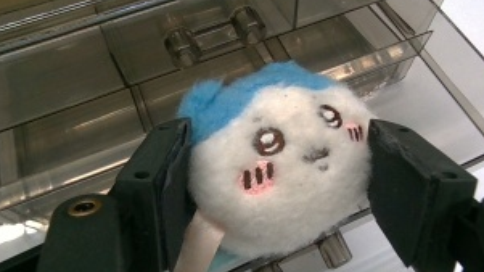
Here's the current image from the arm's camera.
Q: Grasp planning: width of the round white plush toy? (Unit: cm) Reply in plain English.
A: Approximately 4.5 centimetres.
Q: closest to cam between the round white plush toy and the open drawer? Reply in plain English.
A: I'd say the round white plush toy.
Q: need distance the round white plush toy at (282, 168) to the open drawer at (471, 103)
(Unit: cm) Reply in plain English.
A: 12.7 centimetres
